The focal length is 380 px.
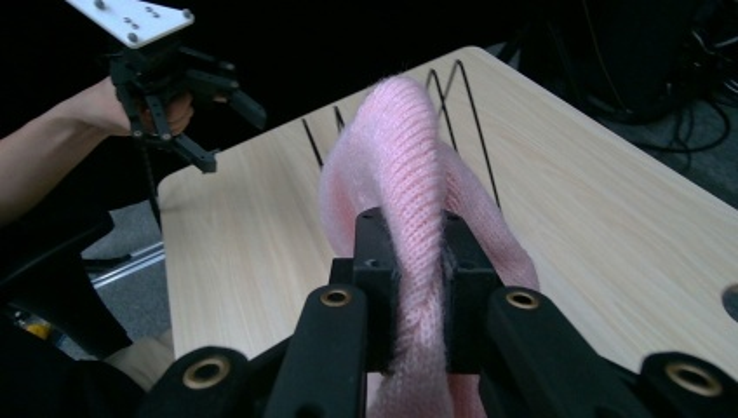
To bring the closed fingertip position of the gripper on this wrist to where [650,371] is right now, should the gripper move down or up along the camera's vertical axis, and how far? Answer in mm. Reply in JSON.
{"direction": "down", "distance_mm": 17}

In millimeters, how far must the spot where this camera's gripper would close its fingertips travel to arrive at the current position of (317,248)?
362

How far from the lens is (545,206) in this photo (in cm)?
44.4

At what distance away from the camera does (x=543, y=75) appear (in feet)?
5.068

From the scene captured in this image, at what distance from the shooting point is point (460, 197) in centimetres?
12.4

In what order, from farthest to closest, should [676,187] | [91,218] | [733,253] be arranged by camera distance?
[91,218]
[676,187]
[733,253]

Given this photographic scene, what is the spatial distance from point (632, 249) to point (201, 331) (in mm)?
472

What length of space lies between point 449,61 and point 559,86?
3.531 ft

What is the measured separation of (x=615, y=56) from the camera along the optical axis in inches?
50.12

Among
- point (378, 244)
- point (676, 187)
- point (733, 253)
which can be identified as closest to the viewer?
point (378, 244)

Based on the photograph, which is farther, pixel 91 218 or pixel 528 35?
pixel 528 35

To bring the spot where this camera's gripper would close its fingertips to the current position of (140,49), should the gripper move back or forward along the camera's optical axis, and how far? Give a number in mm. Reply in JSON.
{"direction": "forward", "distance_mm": 196}

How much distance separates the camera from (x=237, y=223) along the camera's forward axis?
1.686ft

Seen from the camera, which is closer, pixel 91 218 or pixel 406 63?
pixel 91 218

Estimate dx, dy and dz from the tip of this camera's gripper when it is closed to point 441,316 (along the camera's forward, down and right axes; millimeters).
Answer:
(-32, 16, 7)

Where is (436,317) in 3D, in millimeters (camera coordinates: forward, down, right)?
(80, 23, 14)

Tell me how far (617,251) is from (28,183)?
0.640 m

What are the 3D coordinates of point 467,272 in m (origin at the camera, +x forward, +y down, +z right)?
(0.076, 0.013, 0.020)

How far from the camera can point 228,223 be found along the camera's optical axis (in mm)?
517

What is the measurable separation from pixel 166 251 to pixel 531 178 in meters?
0.487

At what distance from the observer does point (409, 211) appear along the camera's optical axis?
8.7 centimetres

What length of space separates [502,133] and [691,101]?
1.511 meters

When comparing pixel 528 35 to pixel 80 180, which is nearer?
pixel 80 180

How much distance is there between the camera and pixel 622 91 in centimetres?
132.0

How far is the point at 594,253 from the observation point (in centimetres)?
39.7

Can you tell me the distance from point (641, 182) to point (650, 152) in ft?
3.464

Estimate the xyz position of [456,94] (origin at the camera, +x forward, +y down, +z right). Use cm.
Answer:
(60.9, -18.3, 14.3)
